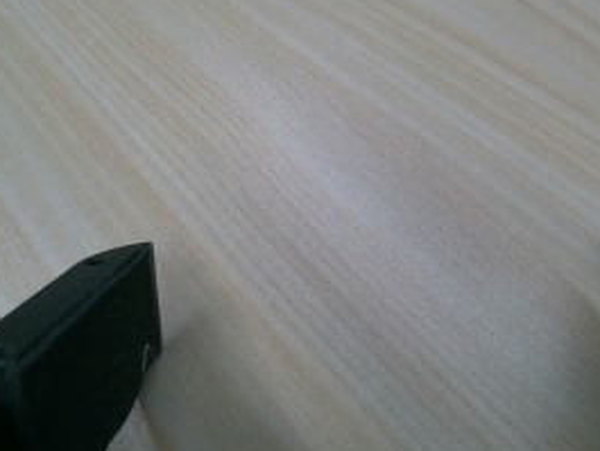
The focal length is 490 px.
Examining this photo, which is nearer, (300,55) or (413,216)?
(413,216)

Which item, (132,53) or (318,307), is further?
(132,53)

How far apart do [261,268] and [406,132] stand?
0.162 feet

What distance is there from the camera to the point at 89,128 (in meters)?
0.13

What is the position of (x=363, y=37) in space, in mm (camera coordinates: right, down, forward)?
(18, -53, 137)

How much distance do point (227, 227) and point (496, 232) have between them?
0.06m

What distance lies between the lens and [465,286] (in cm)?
10.1

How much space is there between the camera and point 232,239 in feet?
0.36

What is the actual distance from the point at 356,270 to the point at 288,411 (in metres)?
0.03

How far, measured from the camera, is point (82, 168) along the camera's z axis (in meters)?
0.12

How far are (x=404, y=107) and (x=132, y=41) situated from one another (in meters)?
0.08

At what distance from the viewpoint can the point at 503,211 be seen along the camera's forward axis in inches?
4.28

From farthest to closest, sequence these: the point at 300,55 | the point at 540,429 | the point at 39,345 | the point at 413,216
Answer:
the point at 300,55, the point at 413,216, the point at 540,429, the point at 39,345

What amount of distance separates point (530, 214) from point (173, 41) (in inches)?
4.15

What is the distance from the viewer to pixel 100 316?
0.208 feet

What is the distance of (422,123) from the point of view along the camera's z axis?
12.2cm

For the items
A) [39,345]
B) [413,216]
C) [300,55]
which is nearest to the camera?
[39,345]

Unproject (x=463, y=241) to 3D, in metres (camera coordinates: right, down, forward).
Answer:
(0.036, 0.004, 0.106)

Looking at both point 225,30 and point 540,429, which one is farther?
point 225,30

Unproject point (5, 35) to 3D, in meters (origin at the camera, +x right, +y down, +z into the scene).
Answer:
(-0.083, -0.054, 0.146)

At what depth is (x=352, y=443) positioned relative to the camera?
0.292 feet

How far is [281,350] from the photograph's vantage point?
0.10 m

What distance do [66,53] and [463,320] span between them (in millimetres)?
126
